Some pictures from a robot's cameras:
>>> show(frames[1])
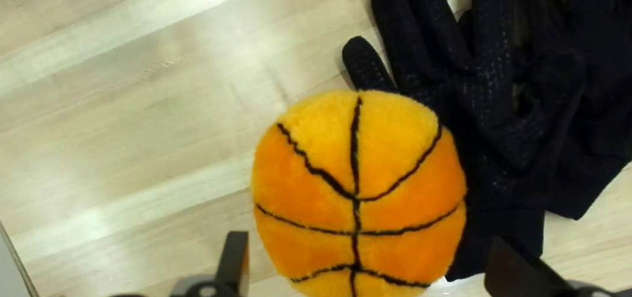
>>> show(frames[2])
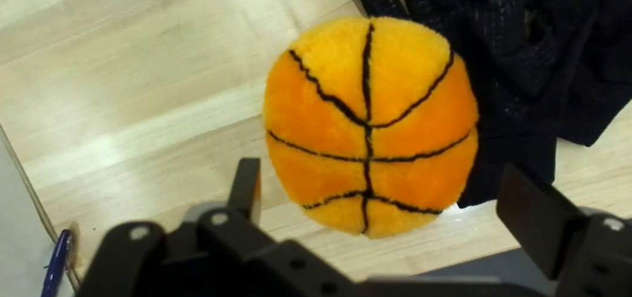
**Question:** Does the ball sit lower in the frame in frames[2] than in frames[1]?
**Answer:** no

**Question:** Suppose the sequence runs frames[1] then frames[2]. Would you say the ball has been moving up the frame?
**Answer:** yes

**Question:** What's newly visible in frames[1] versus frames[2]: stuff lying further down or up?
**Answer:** up

